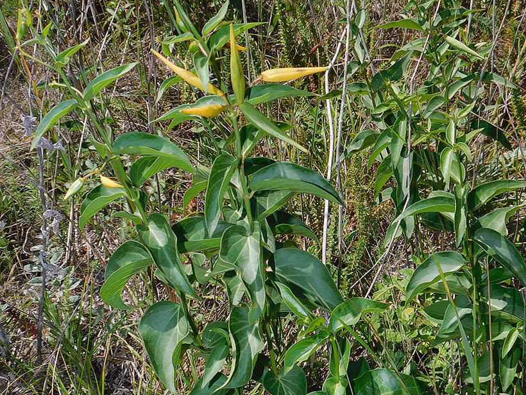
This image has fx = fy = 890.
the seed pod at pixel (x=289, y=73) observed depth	63.8 cm
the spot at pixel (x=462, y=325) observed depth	75.9 cm
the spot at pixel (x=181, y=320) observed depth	73.9 cm
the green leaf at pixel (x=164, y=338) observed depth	73.8 cm
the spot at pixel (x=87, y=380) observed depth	94.5 cm
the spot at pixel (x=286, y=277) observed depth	72.4 cm
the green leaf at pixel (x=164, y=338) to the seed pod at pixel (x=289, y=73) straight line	24.8 cm
